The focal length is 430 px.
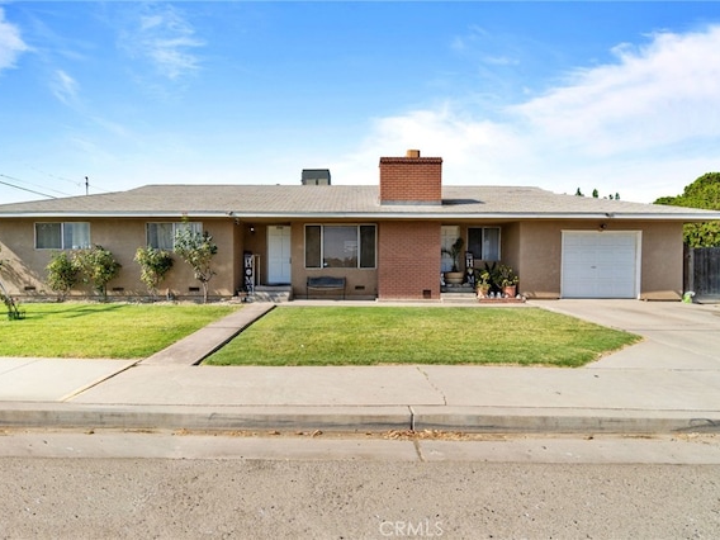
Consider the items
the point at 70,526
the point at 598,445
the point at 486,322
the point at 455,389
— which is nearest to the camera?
the point at 70,526

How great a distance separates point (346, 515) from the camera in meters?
2.83

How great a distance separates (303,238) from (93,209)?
21.4ft

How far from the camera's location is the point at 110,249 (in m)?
13.6

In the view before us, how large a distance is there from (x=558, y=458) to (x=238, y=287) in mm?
11889

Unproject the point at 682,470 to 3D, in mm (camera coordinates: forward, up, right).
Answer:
(3534, -1627, 2607)

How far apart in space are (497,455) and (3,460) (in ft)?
13.9

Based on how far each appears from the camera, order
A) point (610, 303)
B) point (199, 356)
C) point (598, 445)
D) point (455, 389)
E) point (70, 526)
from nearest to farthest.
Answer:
1. point (70, 526)
2. point (598, 445)
3. point (455, 389)
4. point (199, 356)
5. point (610, 303)

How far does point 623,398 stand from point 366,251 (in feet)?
33.3

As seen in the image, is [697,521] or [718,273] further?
[718,273]

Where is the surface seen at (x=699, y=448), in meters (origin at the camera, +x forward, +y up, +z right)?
(3.98, -1.62, 3.09)

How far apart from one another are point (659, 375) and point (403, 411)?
374 cm

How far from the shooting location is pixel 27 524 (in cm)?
268

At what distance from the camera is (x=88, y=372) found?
558cm

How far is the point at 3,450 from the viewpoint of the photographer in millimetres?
3726

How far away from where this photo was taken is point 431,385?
510 centimetres

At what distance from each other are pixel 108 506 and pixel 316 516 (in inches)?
57.0

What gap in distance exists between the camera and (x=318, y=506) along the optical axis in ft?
9.60

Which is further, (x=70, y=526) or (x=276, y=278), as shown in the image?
(x=276, y=278)

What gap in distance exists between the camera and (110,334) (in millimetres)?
7992

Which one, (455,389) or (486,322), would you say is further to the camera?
(486,322)

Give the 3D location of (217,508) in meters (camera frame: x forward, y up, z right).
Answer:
(2.88, -1.63, -0.97)

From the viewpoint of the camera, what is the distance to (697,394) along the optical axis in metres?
4.98
